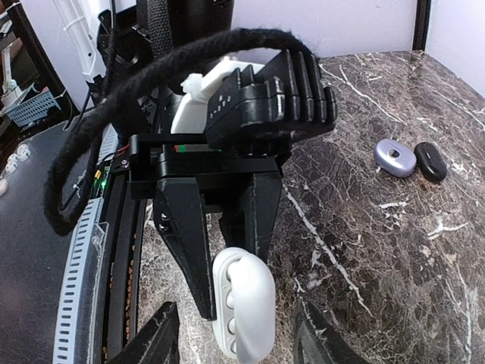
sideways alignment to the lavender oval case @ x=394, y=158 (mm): right 204
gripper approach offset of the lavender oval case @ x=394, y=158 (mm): 215
